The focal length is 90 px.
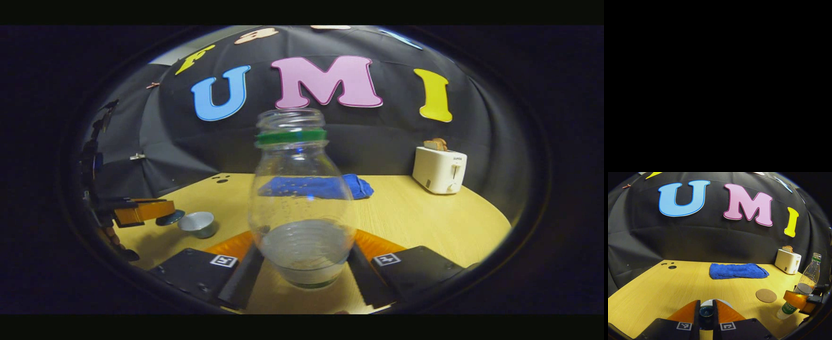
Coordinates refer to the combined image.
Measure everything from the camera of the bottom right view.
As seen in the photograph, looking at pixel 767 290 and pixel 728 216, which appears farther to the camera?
pixel 728 216

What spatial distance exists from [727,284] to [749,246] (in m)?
0.345

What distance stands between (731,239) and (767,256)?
0.332 metres

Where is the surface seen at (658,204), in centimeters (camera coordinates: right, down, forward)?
(-36.5, -38.7, 35.3)

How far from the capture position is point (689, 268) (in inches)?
20.07

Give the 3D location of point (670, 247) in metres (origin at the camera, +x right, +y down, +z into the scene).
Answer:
(-0.339, -0.074, 0.534)

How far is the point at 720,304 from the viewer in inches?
4.47

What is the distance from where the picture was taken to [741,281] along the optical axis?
1.320ft

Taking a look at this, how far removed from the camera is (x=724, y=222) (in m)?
0.486

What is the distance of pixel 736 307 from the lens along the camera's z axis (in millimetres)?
226

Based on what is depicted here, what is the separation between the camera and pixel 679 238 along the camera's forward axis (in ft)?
1.663

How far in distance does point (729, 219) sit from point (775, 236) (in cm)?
36.7

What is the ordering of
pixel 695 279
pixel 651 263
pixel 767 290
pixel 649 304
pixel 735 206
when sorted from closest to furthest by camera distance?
pixel 649 304, pixel 767 290, pixel 695 279, pixel 735 206, pixel 651 263

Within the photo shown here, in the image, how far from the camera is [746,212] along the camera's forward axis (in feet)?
1.496

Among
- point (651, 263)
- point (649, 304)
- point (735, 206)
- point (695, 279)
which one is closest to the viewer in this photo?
point (649, 304)

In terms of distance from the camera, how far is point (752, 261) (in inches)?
25.40

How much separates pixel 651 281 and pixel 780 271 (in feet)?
2.640

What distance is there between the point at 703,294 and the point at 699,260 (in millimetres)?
366

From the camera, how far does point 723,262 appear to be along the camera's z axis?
635 millimetres

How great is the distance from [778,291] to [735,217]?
1.616 ft

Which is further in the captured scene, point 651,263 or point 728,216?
point 651,263

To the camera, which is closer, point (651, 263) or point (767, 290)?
point (767, 290)

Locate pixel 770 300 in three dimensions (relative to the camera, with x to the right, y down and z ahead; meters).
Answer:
(0.194, 0.176, 0.239)
